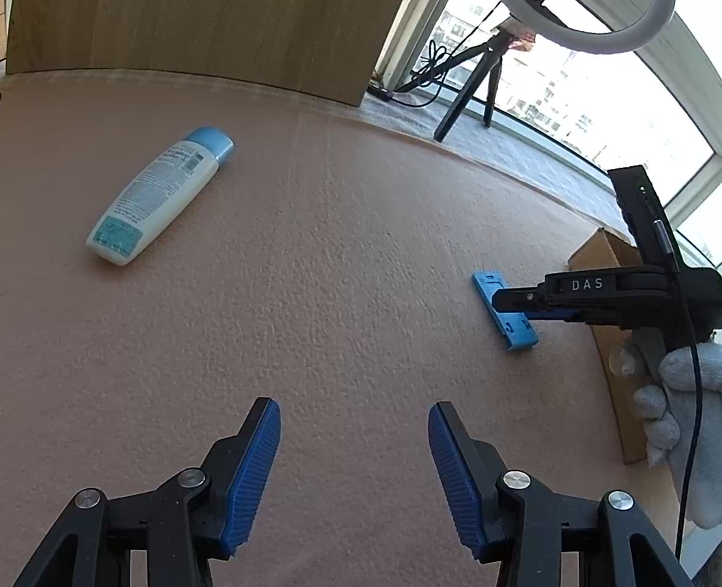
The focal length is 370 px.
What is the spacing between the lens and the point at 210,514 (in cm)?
6.6

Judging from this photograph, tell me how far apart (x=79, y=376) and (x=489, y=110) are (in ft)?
2.11

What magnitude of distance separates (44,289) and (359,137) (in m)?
0.34

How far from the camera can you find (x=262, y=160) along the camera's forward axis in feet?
1.02

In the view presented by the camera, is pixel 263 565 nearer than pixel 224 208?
Yes

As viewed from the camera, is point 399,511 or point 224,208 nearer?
point 399,511

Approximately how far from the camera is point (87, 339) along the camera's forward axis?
17.0 cm

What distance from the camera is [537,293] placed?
242 millimetres

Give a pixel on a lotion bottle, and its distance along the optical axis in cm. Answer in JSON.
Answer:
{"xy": [159, 195], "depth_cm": 21.6}

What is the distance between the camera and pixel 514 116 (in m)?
0.63

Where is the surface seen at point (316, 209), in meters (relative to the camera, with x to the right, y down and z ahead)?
(-0.036, -0.069, 0.295)

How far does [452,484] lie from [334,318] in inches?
6.46

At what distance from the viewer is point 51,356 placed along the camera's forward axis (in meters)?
0.15

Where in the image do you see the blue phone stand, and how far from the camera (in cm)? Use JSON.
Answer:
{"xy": [514, 330], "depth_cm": 28.2}

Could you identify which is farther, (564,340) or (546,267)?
(546,267)

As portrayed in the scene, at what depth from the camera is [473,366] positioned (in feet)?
0.85

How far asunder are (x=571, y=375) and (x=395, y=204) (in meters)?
0.23

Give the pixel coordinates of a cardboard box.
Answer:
(618, 380)

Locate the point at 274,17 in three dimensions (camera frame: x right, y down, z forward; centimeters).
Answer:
(-10.1, -33.1, 34.0)

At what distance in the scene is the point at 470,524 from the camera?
6.9cm
